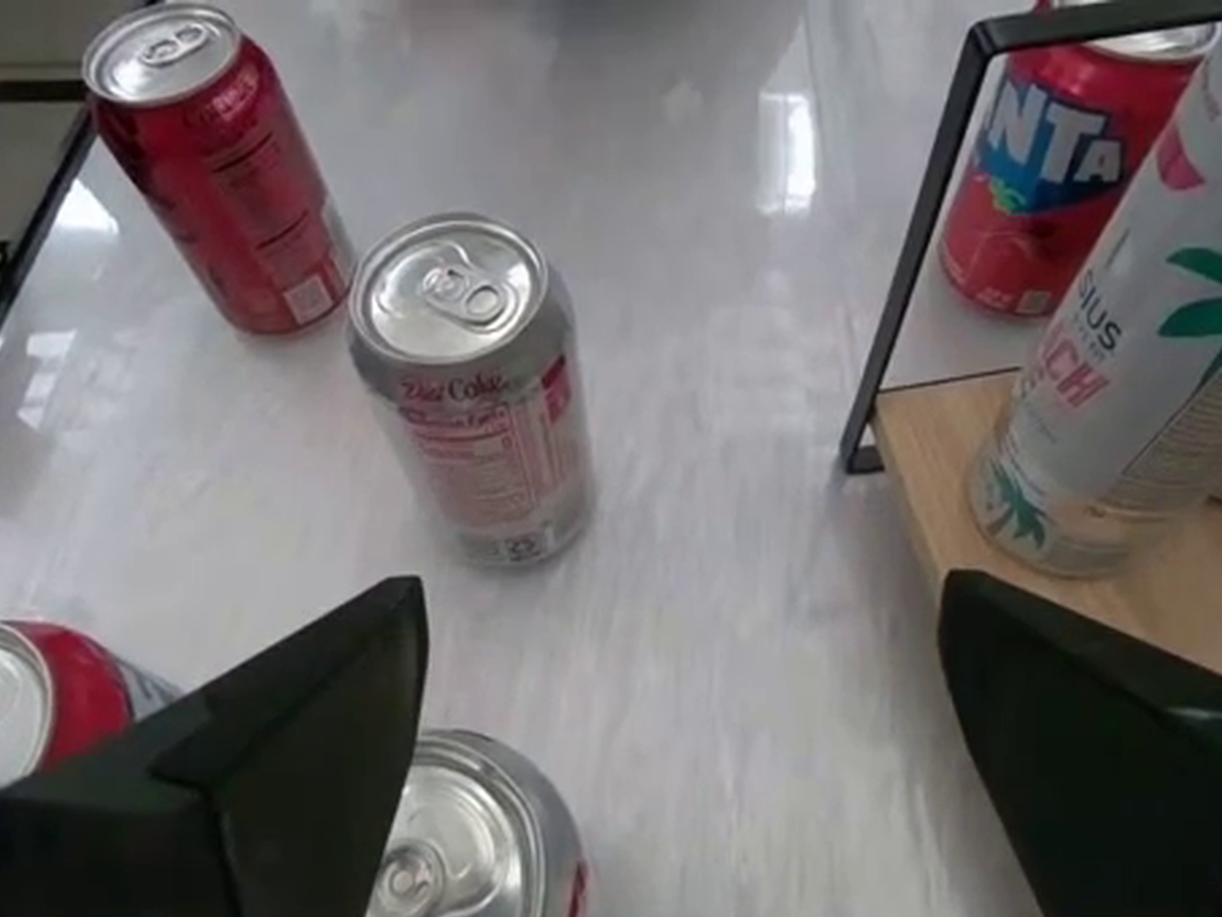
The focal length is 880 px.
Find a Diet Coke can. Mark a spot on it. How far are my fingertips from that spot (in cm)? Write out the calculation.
Where the fingertips would meet: at (683, 633), depth ≈ 10.9 cm
Diet Coke can: at (462, 392), depth ≈ 23.1 cm
Ahead = object depth − fingertip depth = 23.1 − 10.9 = 12.2 cm
Right of the fingertips ≈ -4.6 cm
Down from the fingertips ≈ -4.3 cm
Total distance = √(ahead² + right² + down²) = √(12.2² + (-4.6)² + (-4.3)²) = 13.7 cm
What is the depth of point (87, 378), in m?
0.392
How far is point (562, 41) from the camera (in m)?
0.486
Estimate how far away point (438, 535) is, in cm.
34.2
